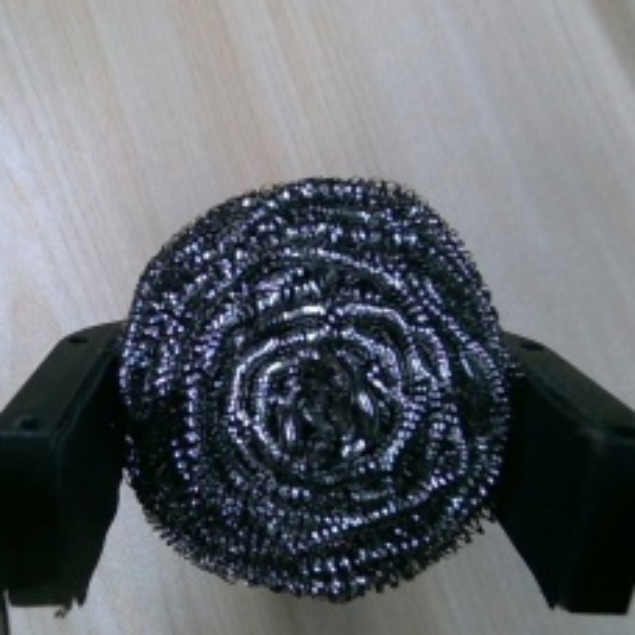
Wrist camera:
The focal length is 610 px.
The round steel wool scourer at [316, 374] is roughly 4.6 centimetres across.
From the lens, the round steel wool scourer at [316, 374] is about 6.6 centimetres away.
